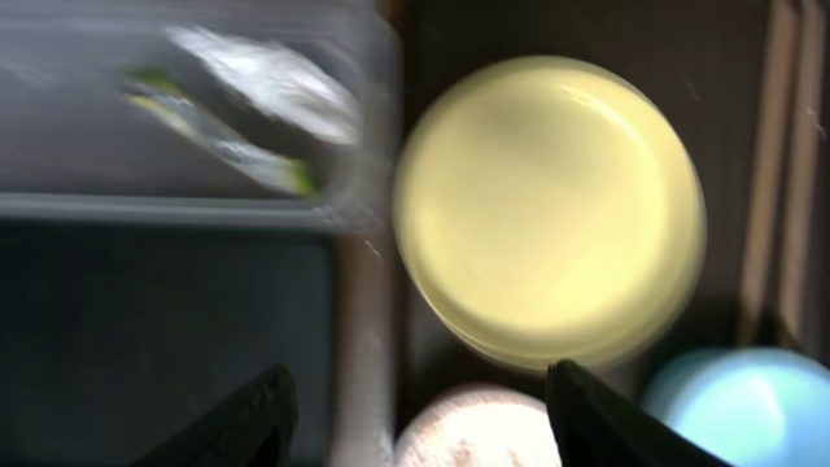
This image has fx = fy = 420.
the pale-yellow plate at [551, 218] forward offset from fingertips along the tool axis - 18.0cm
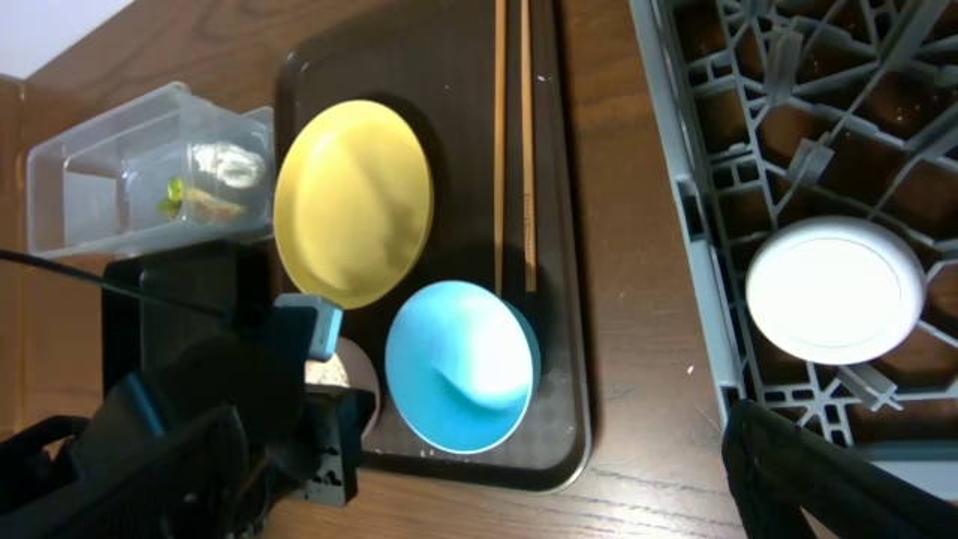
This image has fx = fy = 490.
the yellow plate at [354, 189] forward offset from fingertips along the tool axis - 36.4cm
